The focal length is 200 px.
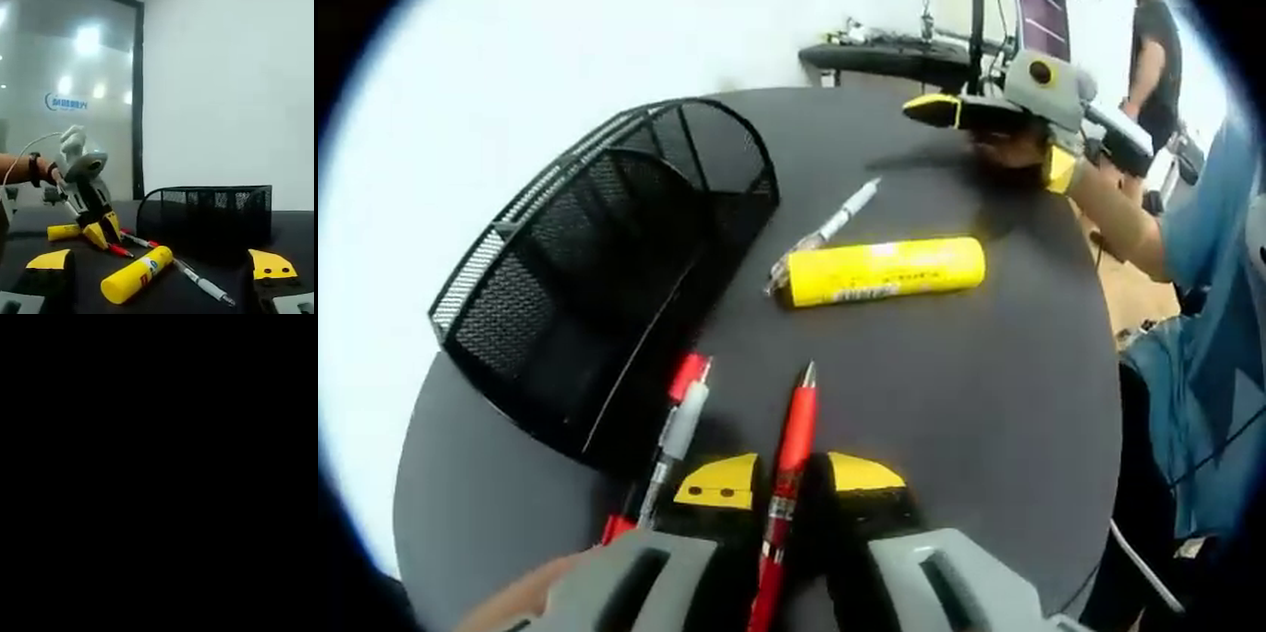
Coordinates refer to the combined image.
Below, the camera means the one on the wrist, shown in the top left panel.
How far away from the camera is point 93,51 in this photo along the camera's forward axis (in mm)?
1061

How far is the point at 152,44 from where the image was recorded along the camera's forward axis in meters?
1.132

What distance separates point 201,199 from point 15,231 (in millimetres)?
431

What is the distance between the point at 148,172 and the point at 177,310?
3.202 ft

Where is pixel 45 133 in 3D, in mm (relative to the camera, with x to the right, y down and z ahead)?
(-572, -125, 884)

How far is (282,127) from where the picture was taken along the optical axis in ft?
1.710

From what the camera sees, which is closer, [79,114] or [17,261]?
[17,261]

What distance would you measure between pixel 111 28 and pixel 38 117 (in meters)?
0.807

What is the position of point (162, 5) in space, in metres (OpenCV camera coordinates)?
(0.027, -1.067, 1.074)

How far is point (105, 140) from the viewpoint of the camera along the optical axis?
1074 millimetres

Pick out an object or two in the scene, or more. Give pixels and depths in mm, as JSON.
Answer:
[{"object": "glue stick", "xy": [136, 273], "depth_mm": 172}]

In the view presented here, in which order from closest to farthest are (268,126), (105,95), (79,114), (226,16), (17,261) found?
(17,261) < (268,126) < (226,16) < (79,114) < (105,95)

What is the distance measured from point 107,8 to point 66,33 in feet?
1.418

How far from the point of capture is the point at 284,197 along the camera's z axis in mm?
510

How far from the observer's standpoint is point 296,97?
0.478 metres

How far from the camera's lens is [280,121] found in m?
0.528

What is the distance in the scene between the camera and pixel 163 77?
1.030 metres

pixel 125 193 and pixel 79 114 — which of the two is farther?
pixel 125 193
